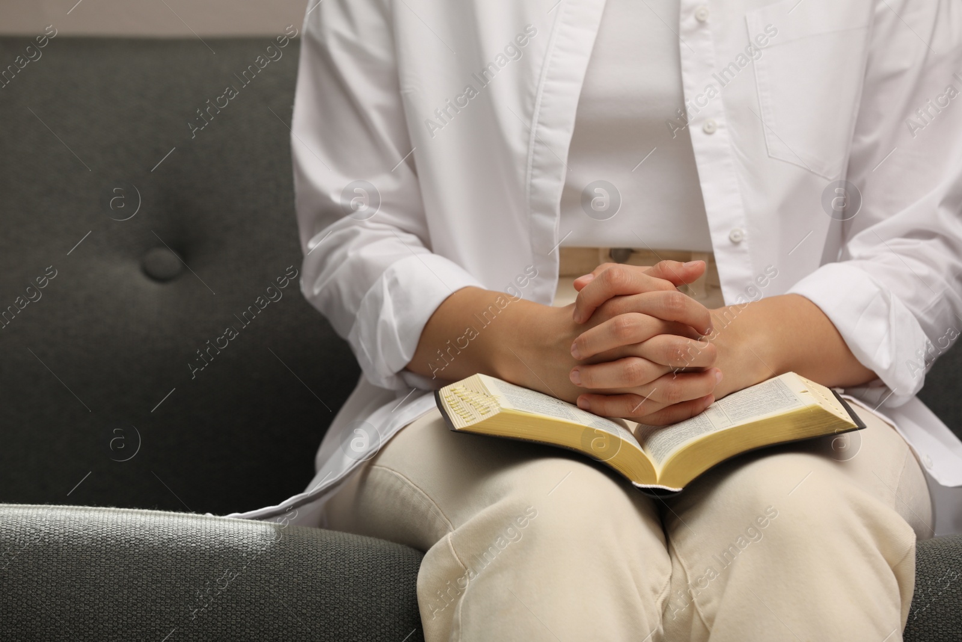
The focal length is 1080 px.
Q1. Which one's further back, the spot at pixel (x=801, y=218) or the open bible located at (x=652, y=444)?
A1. The spot at pixel (x=801, y=218) is the farther one.

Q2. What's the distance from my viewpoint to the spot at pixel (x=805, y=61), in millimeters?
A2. 910 millimeters or so.

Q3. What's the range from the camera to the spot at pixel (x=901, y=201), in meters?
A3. The depth is 0.91 meters.

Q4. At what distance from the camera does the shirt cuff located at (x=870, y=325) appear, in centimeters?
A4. The camera is 83 centimeters from the shirt cuff located at (x=870, y=325).

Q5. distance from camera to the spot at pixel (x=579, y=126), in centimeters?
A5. Estimated at 92 centimeters.

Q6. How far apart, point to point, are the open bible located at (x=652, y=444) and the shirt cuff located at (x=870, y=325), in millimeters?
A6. I get 221 millimeters.

